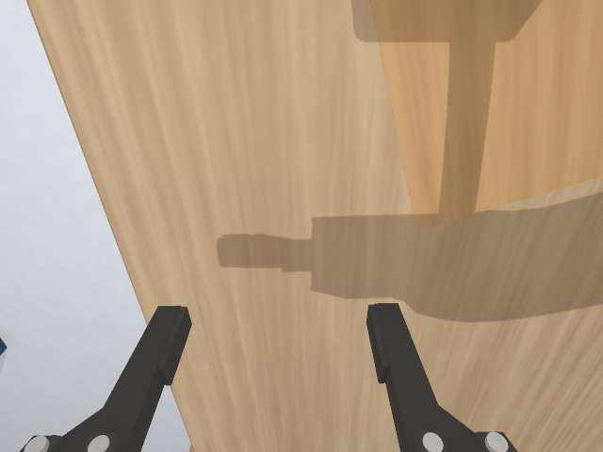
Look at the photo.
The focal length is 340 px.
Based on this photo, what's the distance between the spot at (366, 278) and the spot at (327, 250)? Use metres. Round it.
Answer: 0.03 m
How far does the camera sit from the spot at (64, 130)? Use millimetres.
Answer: 977 mm
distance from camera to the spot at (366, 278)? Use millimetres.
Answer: 183 mm
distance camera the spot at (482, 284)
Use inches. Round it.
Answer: 7 in
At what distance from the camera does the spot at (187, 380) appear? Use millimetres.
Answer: 223 mm
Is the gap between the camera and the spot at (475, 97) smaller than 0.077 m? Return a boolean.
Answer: false
